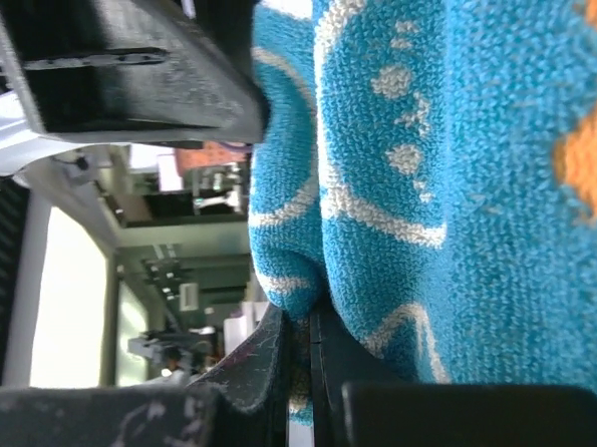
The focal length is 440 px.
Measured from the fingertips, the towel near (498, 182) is 0.08 m away.
